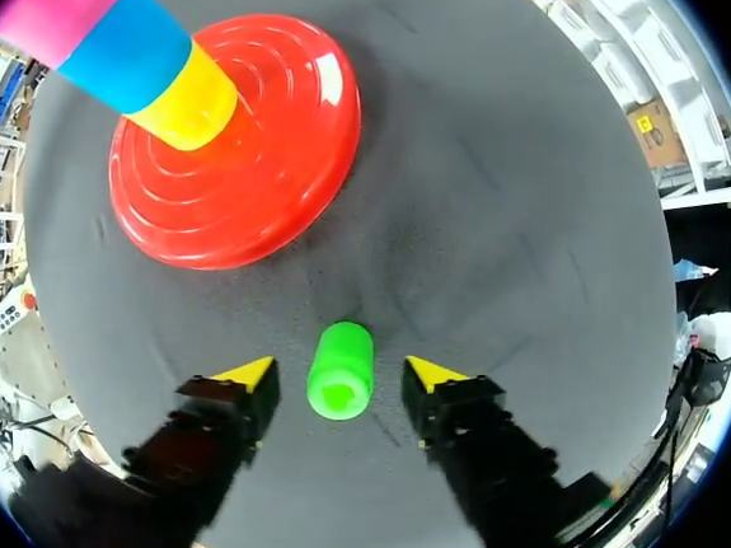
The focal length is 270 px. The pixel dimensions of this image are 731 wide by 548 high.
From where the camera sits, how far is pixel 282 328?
13.7cm

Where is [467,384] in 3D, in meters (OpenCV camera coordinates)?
(0.036, 0.039, 0.085)

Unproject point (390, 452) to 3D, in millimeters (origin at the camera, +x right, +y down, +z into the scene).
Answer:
(18, 112, 142)

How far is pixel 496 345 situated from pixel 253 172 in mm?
156

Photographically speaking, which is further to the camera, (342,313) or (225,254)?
(342,313)

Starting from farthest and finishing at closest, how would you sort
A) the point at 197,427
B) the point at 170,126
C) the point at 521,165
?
the point at 521,165 → the point at 170,126 → the point at 197,427

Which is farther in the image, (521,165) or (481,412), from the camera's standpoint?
(521,165)

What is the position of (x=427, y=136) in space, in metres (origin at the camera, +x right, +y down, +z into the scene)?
(0.035, -0.074, 0.129)

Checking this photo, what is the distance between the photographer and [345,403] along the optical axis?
8.7 centimetres

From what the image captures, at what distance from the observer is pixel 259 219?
0.363 ft

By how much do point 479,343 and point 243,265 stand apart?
0.135 m

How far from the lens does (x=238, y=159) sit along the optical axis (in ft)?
0.353

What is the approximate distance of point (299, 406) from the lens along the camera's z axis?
140mm

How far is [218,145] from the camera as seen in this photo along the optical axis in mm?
107

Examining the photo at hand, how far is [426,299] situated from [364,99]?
0.376 ft

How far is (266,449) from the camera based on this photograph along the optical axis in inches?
5.62

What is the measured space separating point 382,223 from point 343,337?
59 mm

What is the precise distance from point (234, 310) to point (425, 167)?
129mm

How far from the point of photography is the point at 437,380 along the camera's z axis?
0.092m

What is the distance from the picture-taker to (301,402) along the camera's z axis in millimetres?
140

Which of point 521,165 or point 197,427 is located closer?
point 197,427

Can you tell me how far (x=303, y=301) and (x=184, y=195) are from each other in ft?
0.273

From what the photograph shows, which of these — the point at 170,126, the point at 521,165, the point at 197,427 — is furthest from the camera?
the point at 521,165
